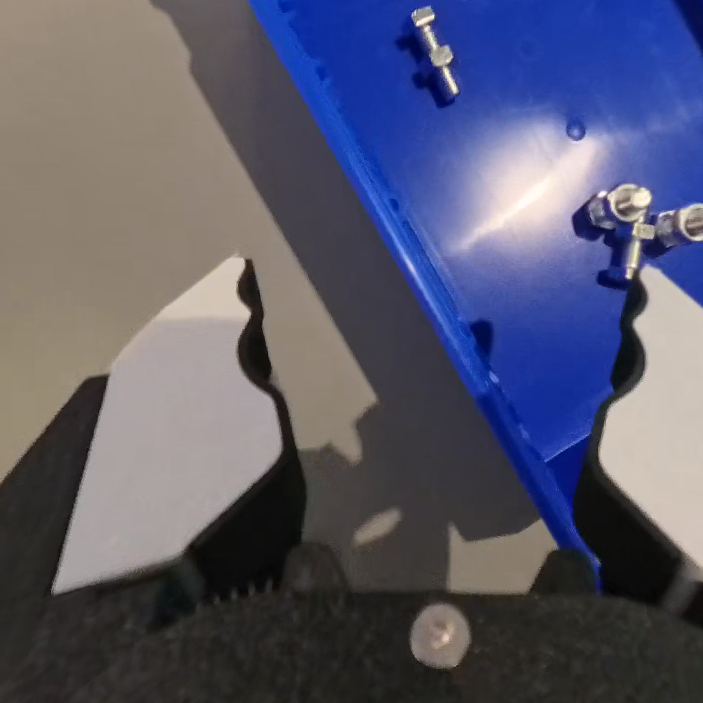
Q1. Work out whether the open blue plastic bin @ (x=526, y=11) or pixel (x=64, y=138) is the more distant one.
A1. pixel (x=64, y=138)

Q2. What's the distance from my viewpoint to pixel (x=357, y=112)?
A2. 22.3 centimetres

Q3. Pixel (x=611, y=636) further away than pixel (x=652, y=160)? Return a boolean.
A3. false

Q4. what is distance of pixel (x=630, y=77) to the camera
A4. 20.6 centimetres

